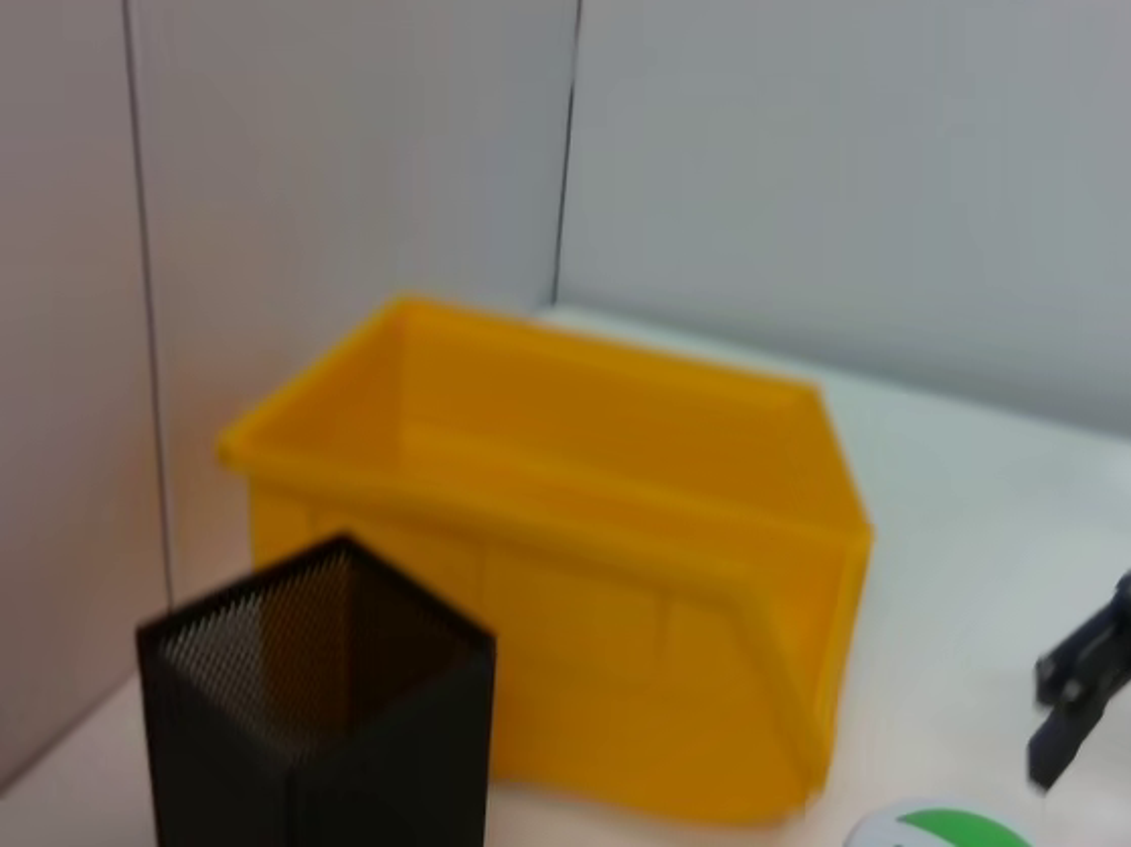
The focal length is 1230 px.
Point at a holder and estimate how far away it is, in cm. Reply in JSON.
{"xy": [322, 716], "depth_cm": 39.0}
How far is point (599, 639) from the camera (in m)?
0.410
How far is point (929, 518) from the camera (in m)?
0.606
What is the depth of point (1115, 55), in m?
0.703
